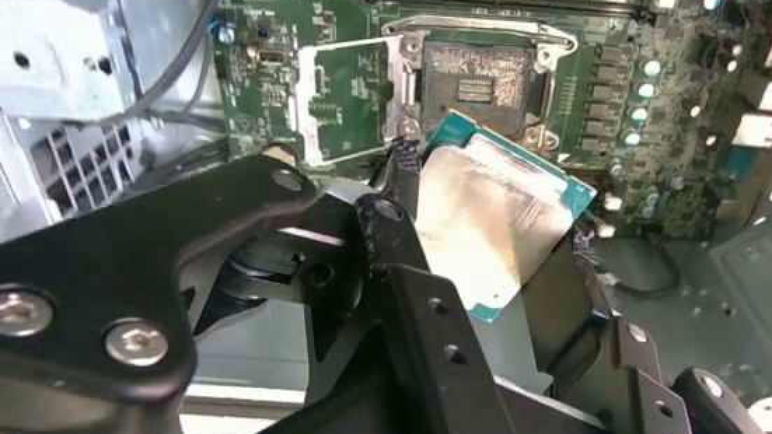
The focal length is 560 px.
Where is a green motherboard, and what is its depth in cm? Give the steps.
Position in the image: (598, 41)
Opposite edges: (219, 77), (768, 77)
Size in the image = 768 − 219 = 549 px
Actual size ≈ 28.8 cm
Distance from the camera = focal length × actual size ÷ size in the image = 560 × 28.8 ÷ 549 = 29.4 cm
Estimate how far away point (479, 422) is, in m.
0.069
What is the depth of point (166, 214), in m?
0.080
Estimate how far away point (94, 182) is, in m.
0.304
